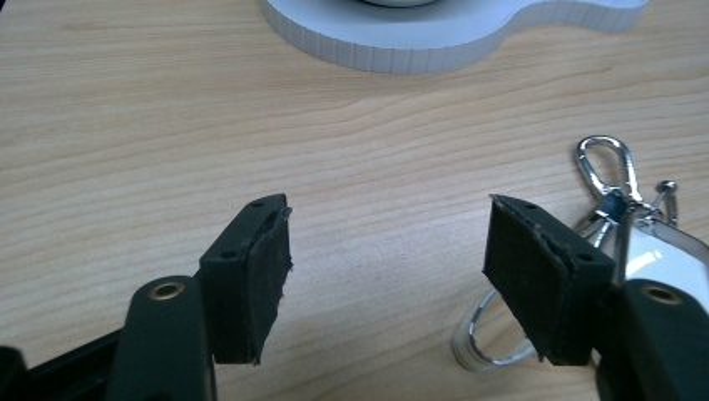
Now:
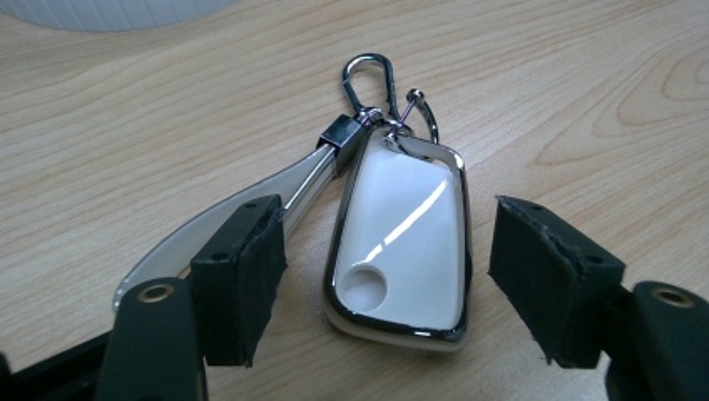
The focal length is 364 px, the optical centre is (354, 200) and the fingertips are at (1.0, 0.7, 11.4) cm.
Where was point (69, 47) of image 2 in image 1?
[340, 79]
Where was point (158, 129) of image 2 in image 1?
[421, 164]
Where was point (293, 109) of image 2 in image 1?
[533, 171]
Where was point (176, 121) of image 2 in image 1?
[434, 160]
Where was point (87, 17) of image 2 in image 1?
[360, 58]
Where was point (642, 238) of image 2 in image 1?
out of view
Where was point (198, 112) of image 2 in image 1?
[452, 157]
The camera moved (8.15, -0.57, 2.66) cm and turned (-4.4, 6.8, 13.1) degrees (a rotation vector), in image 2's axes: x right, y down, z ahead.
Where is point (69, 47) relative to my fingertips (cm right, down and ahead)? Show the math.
In image 1: (340, 79)
Lens distortion: small
Without the rotation = (340, 79) rotated by (4.4, -6.8, -13.1) degrees = (264, 57)
Disparity in x = 264 - 69 = 195 px
Pixels from centre = 264 - 354 = -90 px
Depth = (focal length × move right - pixels from centre × move ahead) / disparity = (364 × 8.15 - (-90) × 2.66) / 195 = (2966.6 - (-239.4)) / 195 = 3206 / 195 = 16.4 cm
Right of the camera ≈ -13.0 cm
Down from the camera ≈ -7.0 cm
Offset = (right, down, depth) - fingertips = (-13.0, -7.0, 16.4) - (1.0, 0.7, 11.4) = (-14.0, -7.7, 5.0) cm
Between the fingers? no
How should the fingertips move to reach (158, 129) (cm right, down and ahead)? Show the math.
In image 1: (421, 164)
Lens distortion: small
Without the rotation = (421, 164) rotated by (4.4, -6.8, -13.1) degrees = (365, 127)
Disparity in x = 365 - 158 = 207 px
Pixels from centre = 365 - 354 = 11 px
Depth = (focal length × move right - pixels from centre × move ahead) / disparity = (364 × 8.15 - 11 × 2.66) / 207 = (2966.6 - 29.26) / 207 = 2937.34 / 207 = 14.2 cm
Right of the camera = (x - centre x) × depth / focal length = (158 - 354) × 14.2 / 364 = -7.6 cm
Down from the camera = (y - centre y) × depth / focal length = (129 - 200) × 14.2 / 364 = -2.8 cm
Offset = (right, down, depth) - fingertips = (-7.6, -2.8, 14.2) - (1.0, 0.7, 11.4) = (-8.6, -3.5, 2.8) cm
Between the fingers? no
